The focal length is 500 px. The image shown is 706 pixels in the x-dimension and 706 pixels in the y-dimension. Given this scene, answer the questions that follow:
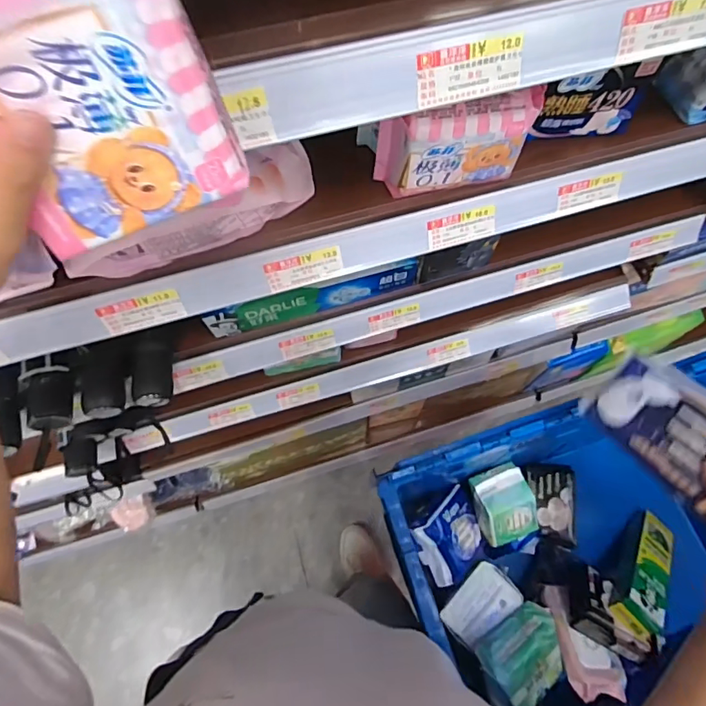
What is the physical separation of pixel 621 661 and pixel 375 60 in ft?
2.968

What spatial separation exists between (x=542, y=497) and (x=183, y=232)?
0.813m

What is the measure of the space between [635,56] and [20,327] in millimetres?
484

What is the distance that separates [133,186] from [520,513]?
0.756 meters

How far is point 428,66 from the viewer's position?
0.258m

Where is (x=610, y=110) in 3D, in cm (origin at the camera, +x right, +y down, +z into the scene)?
(22.2, -21.0, 40.5)

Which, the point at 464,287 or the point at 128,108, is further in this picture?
the point at 464,287

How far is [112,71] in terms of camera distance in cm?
18.1

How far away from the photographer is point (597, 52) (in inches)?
10.83

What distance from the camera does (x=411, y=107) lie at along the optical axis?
0.272 meters

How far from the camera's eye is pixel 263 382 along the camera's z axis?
2.507 feet

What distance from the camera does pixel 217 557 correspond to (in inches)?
57.51

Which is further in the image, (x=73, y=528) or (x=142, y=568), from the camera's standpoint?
(x=142, y=568)

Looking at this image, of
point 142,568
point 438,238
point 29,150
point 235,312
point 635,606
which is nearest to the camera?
point 29,150

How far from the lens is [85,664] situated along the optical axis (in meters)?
1.381

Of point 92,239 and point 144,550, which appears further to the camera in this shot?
point 144,550

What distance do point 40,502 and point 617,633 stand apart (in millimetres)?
1050

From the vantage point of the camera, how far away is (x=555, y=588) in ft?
2.667

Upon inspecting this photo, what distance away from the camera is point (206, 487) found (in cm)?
132.2

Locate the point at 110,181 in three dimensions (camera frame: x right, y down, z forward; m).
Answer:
(-0.103, -0.074, 0.212)

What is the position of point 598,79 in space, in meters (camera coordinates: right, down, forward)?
(0.195, -0.217, 0.371)

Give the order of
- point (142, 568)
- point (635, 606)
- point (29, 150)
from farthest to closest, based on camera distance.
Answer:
point (142, 568), point (635, 606), point (29, 150)

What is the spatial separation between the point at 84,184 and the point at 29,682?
0.887 ft
